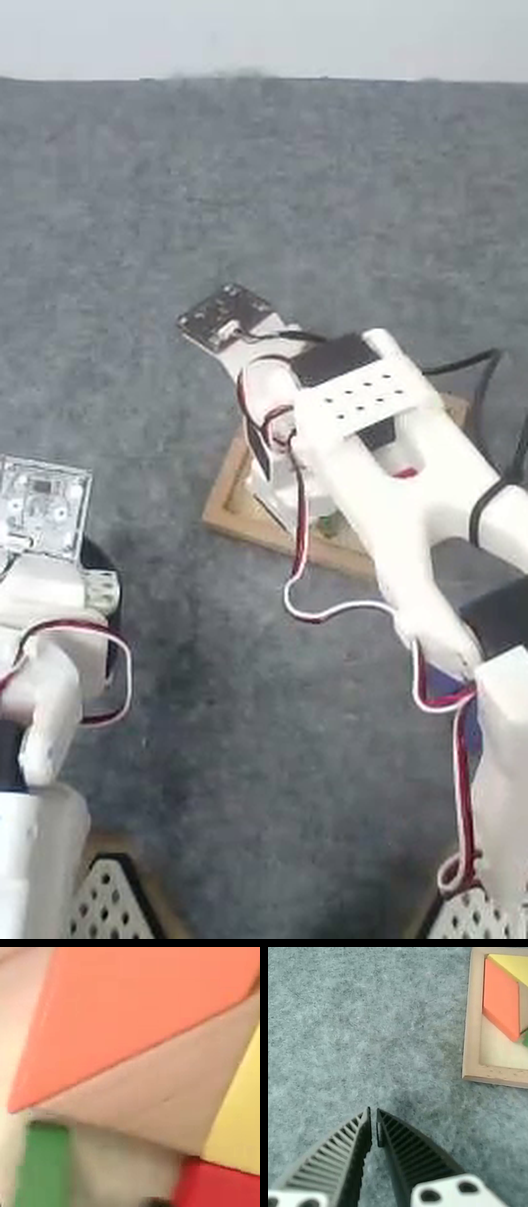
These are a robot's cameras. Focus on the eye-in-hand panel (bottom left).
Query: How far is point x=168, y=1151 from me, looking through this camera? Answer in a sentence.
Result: I'd say 12.5 cm.
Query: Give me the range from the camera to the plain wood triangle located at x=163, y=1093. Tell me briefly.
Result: Approximately 11.6 cm.
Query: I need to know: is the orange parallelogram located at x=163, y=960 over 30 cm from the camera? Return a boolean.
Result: False
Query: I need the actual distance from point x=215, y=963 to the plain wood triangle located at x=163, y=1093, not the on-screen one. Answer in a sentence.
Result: They're about 2.6 cm apart.
